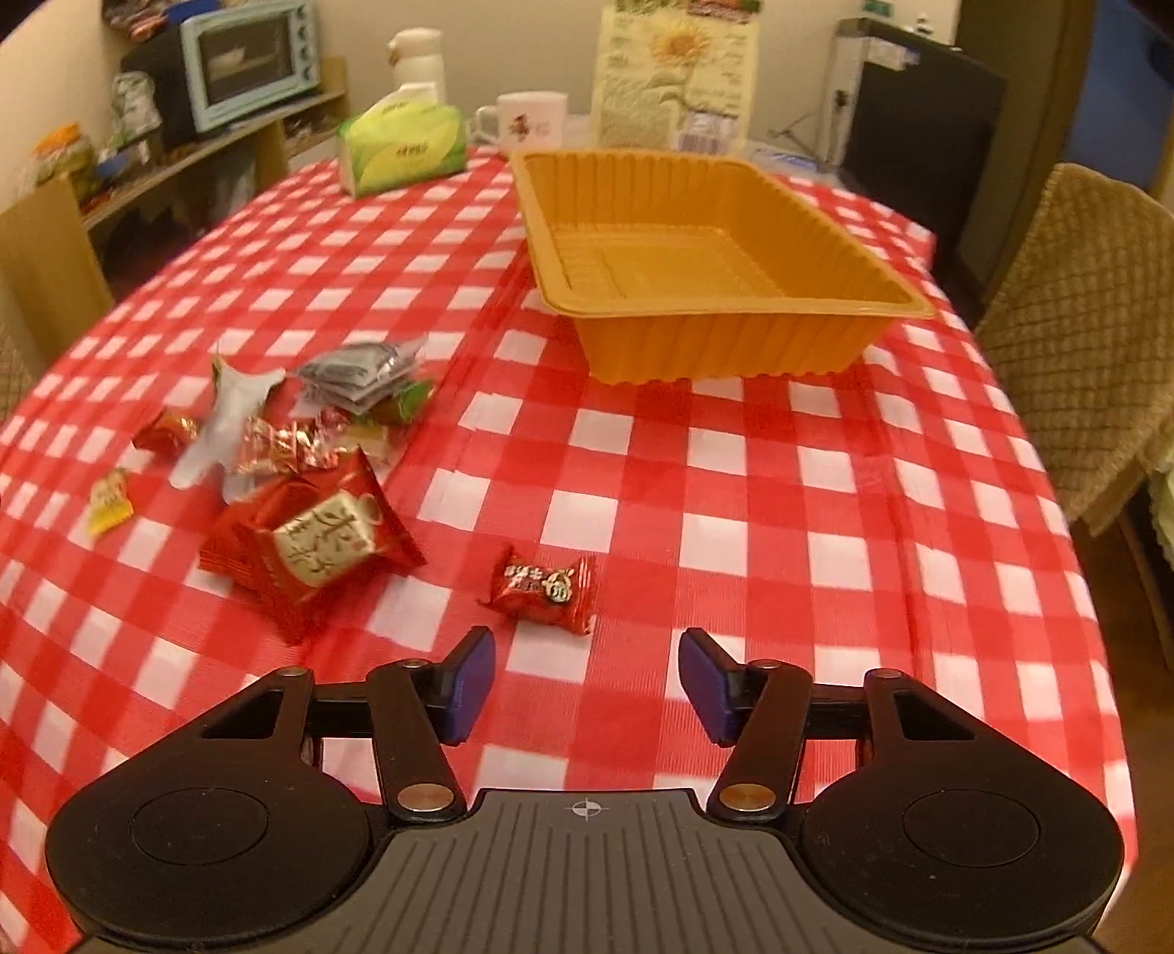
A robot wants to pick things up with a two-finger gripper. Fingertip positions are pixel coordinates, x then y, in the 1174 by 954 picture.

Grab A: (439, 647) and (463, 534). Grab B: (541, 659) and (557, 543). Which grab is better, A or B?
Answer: B

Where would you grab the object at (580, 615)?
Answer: [[519, 531], [556, 682]]

